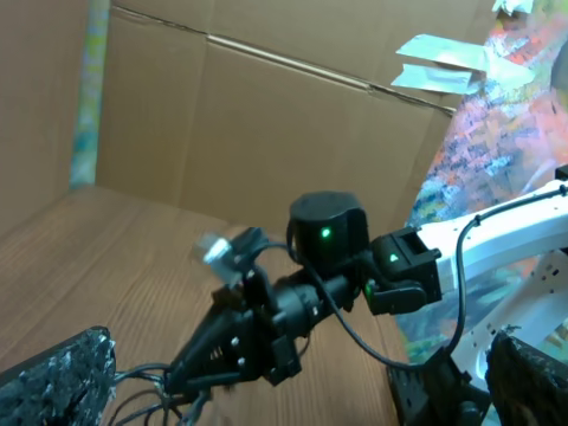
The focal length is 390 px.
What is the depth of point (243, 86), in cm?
88.6
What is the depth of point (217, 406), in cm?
53.9
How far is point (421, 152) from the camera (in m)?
0.957
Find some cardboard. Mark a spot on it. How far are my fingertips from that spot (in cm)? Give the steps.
Where the fingertips would meet: pixel (302, 349), depth ≈ 9.5 cm
Cardboard: pixel (256, 116), depth ≈ 91.4 cm
Ahead = object depth - fingertip depth = 91.4 - 9.5 = 81.9 cm
Right of the fingertips ≈ -11.8 cm
Down from the fingertips ≈ -26.4 cm
Straight-line distance = √(ahead² + right² + down²) = √(81.9² + (-11.8)² + (-26.4)²) = 86.9 cm
